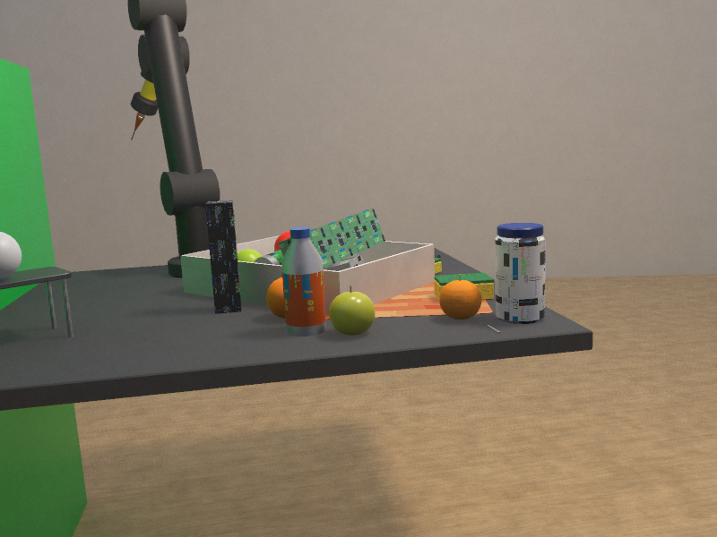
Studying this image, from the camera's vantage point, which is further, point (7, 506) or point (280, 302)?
point (7, 506)

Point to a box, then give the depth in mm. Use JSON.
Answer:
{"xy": [223, 256], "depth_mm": 1125}

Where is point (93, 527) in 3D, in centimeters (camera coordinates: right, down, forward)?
(-64.7, 63.4, 161.8)

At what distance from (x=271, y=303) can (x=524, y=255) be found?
0.402 m

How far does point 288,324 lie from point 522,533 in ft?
2.887

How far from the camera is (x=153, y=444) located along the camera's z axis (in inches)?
81.12

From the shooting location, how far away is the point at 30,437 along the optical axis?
1355 mm

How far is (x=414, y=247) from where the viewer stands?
52.06 inches

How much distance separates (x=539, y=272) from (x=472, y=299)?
4.20 inches

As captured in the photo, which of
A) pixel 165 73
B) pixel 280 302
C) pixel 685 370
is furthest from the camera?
pixel 685 370

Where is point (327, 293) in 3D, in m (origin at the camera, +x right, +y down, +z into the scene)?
(-0.051, 0.041, 1.089)

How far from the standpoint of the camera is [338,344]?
3.084ft

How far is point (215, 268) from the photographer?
44.36 inches

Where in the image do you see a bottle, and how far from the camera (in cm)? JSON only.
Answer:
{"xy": [303, 286], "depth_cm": 97.0}

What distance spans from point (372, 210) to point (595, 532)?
0.905 m

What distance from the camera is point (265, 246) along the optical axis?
1.484 metres

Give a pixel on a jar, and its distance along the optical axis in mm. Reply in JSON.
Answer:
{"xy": [520, 273], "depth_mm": 976}

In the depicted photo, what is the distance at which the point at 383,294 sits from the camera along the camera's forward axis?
117.2 cm

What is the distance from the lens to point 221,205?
1.110m

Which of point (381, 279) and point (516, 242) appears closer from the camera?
point (516, 242)
